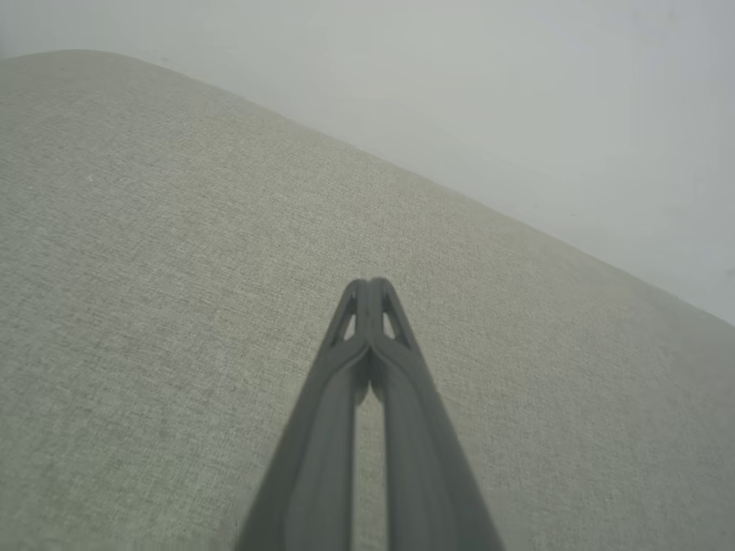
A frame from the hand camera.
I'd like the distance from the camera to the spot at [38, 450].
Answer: Around 15.0cm.
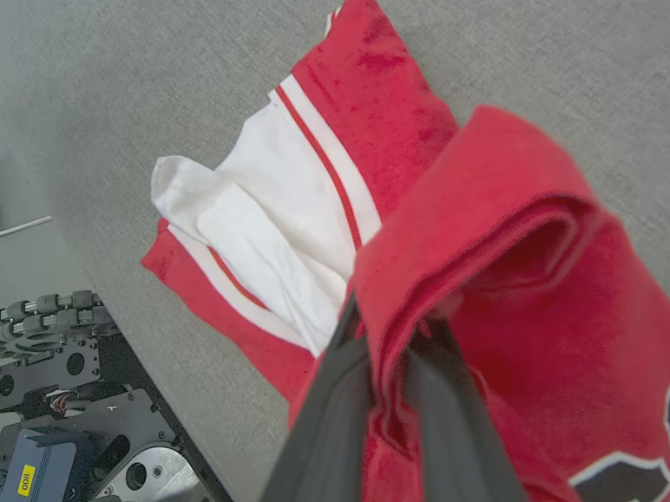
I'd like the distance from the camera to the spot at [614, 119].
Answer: Around 18.2cm.
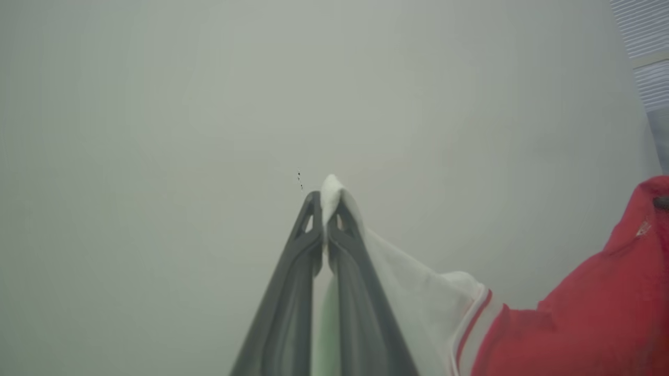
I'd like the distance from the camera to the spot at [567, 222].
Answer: Around 64.3cm.
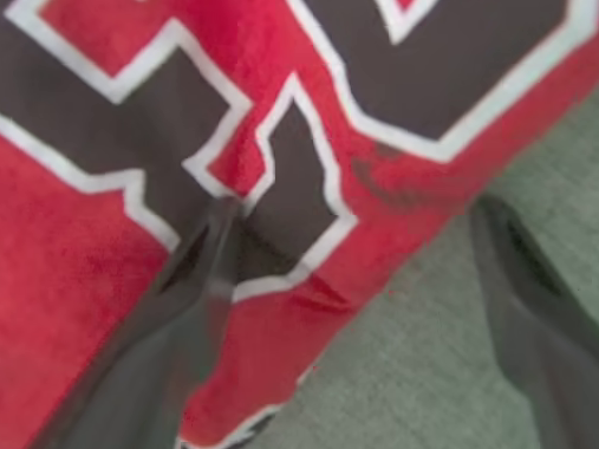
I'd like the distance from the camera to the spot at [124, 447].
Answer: Around 6.7cm.
